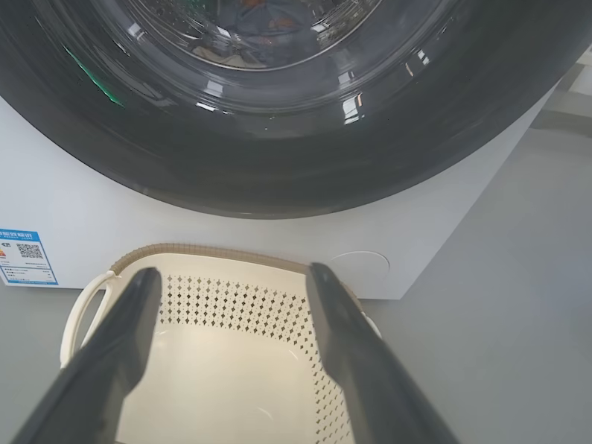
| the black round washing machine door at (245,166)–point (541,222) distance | 81.0 cm. |
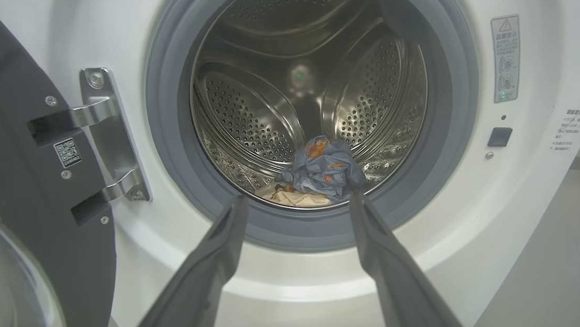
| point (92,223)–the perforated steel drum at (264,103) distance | 38.8 cm. |
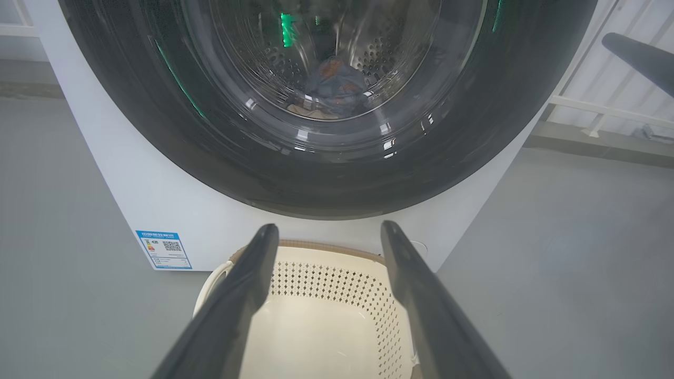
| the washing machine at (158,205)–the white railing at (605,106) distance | 177.7 cm. |
